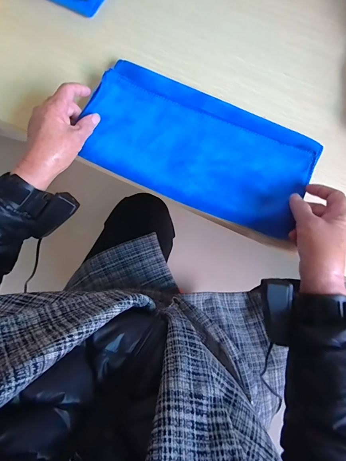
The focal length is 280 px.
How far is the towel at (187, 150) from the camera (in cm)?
40.2
